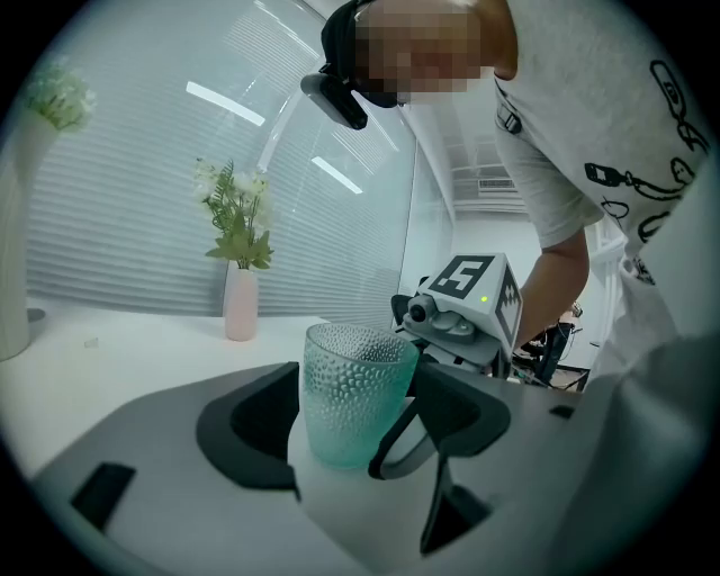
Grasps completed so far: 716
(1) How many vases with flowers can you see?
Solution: Two vases
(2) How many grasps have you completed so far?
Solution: 716 grasps
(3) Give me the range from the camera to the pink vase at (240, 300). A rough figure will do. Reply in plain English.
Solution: Depth: 25 cm.
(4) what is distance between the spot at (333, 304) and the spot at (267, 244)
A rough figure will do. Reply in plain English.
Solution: Roughly 49 cm in a straight line.
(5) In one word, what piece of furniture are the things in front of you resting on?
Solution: Table
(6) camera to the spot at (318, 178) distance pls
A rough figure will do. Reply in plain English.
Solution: 60 cm from the camera.
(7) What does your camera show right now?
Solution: A textured teal glass stands between dark gripper fingers on a white table, with flowers in vases behind it and a person in a light T-shirt leaning over with a marker-covered device.
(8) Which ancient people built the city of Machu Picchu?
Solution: Machu Picchu was built by the Inca.
